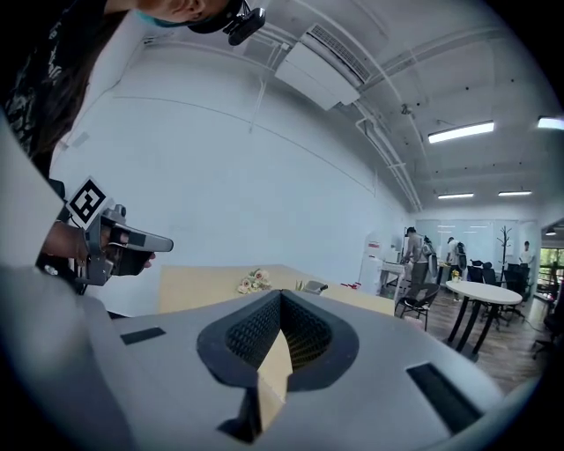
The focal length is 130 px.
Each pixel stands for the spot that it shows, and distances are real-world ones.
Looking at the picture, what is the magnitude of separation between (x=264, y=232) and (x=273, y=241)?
0.139 metres

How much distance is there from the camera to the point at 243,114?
1.170 meters

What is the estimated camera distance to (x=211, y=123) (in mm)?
1016

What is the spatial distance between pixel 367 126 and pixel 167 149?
2.638 metres

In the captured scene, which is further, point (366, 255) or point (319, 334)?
point (366, 255)

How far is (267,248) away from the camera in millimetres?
1302

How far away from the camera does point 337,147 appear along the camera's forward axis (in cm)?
190.0

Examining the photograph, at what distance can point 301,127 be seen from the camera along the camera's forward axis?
1.549m

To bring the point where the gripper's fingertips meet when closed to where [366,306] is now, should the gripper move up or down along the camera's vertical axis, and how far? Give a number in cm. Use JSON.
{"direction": "down", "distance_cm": 35.8}

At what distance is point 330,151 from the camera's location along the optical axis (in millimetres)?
1802

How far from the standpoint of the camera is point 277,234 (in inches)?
53.38

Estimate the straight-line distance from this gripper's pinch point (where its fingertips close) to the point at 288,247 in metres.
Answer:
1.336

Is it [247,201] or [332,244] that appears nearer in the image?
[247,201]

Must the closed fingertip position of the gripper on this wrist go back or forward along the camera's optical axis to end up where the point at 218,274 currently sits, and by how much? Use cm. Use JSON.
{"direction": "forward", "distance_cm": 64.1}

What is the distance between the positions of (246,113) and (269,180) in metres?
0.822

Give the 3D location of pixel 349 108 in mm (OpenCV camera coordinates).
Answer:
(1043, -1755, 1486)

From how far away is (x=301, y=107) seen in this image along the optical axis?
156.6 cm

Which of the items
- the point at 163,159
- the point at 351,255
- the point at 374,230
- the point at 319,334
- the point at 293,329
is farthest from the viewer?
the point at 374,230

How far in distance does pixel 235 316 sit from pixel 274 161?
1.478 metres

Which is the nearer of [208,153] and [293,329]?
[293,329]

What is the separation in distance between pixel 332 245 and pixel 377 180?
7.174ft

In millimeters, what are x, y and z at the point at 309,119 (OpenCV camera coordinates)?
(435, -1555, 1627)

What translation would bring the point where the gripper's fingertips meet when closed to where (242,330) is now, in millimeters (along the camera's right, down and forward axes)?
(-14, 7, -44)

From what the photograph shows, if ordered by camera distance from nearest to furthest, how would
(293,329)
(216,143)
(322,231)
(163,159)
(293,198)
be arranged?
1. (293,329)
2. (163,159)
3. (216,143)
4. (293,198)
5. (322,231)

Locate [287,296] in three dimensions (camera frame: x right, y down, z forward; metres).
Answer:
(0.006, 0.054, 0.095)

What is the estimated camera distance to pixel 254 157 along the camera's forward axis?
4.054 ft

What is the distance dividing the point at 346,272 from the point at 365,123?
2451 millimetres
